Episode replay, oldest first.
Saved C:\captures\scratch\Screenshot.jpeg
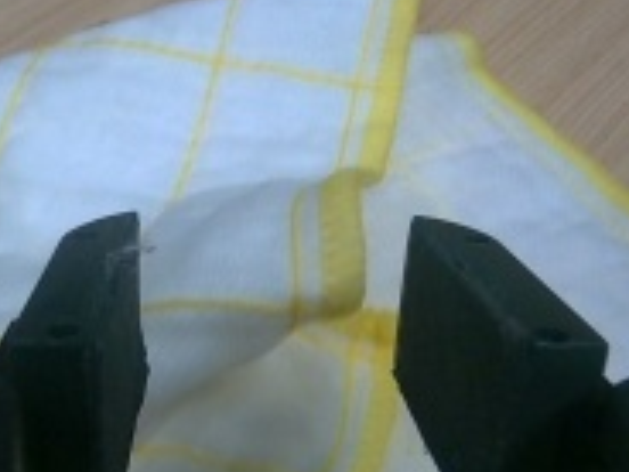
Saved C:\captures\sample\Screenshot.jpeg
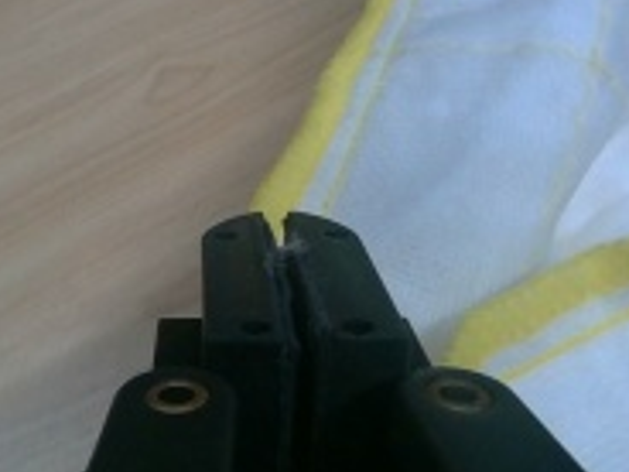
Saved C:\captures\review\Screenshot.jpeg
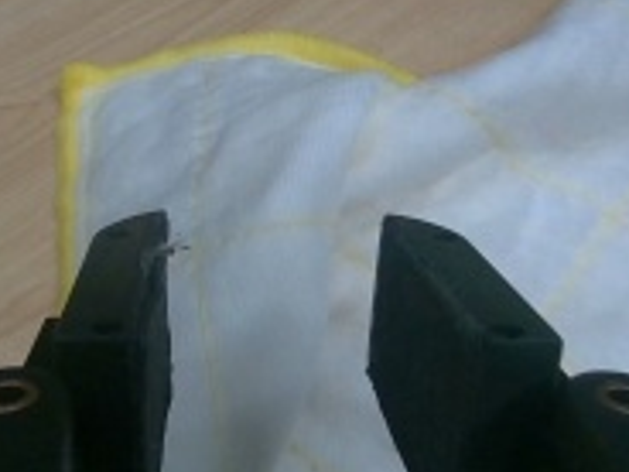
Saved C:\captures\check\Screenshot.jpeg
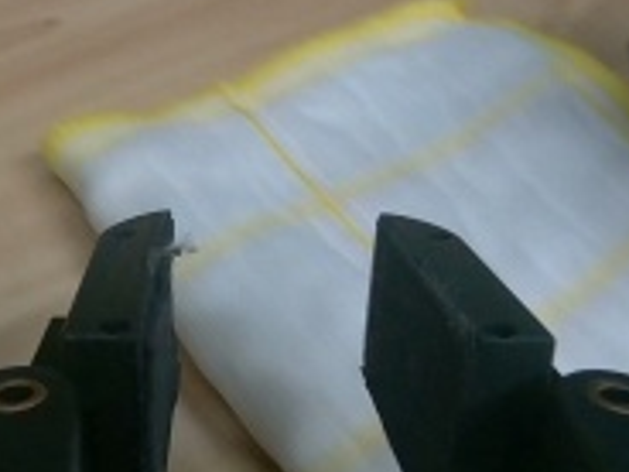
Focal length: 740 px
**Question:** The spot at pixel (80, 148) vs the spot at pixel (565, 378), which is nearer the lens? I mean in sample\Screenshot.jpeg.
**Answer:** spot at pixel (565, 378)

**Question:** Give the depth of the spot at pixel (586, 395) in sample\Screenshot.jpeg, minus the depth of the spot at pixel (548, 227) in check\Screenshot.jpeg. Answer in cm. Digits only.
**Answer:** -4.4

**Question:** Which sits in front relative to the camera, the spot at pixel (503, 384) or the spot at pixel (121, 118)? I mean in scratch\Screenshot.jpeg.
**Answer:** spot at pixel (503, 384)

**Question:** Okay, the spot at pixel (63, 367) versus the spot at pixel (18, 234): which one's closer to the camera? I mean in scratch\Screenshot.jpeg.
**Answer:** spot at pixel (63, 367)

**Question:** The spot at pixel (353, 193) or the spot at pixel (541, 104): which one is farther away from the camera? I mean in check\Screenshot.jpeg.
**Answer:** spot at pixel (541, 104)

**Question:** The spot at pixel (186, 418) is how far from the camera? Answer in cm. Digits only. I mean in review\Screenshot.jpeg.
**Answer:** 16.0

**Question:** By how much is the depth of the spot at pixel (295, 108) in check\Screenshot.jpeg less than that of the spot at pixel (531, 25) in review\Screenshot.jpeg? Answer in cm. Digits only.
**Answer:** 4.1

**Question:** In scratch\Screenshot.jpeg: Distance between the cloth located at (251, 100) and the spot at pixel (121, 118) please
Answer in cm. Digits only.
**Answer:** 3.2

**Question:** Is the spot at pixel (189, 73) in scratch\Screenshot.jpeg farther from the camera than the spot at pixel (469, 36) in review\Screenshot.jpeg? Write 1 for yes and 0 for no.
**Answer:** 0

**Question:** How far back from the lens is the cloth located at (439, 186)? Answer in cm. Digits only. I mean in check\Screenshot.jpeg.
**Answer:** 18.7

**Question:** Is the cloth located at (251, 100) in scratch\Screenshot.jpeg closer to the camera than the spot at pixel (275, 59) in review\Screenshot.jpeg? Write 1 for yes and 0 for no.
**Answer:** 1

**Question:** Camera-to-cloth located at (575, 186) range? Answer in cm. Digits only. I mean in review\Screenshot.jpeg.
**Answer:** 18.5

